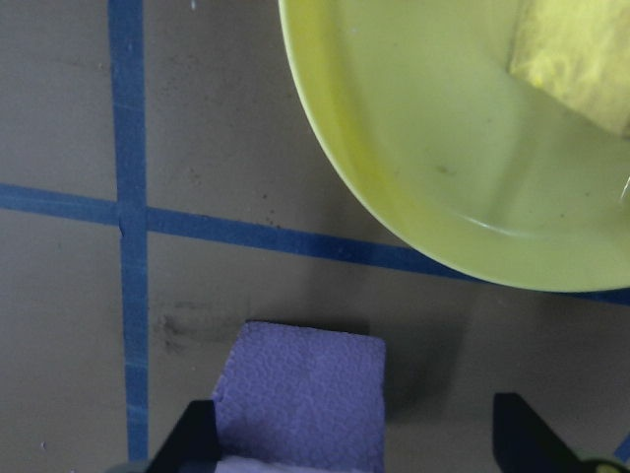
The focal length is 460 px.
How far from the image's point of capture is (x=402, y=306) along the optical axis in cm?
18.1

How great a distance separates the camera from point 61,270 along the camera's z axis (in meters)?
0.17

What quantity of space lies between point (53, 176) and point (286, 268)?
0.285 ft

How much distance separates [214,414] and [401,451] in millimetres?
123

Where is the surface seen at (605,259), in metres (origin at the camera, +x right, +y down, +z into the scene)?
(0.095, 0.008, 0.150)

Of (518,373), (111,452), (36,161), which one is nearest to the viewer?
(36,161)

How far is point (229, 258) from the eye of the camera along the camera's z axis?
171 mm

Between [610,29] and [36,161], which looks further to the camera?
[36,161]

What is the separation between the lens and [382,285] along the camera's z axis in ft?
0.58

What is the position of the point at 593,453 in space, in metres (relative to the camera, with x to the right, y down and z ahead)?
(0.136, 0.108, 0.224)

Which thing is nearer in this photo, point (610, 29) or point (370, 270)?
point (610, 29)

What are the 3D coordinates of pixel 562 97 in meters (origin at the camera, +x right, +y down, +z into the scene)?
(0.073, -0.042, 0.137)

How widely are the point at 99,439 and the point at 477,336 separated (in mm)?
187

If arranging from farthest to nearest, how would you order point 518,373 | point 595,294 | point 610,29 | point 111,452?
point 111,452
point 518,373
point 595,294
point 610,29

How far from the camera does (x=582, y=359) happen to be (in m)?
0.19

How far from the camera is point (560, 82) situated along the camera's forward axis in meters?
0.13

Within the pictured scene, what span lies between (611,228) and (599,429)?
121mm

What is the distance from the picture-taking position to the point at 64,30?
133 mm

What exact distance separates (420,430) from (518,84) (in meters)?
0.16

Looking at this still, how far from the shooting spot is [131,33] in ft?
0.44

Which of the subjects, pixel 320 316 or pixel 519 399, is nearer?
pixel 519 399

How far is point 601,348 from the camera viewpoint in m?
0.19

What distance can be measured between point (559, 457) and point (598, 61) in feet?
0.36
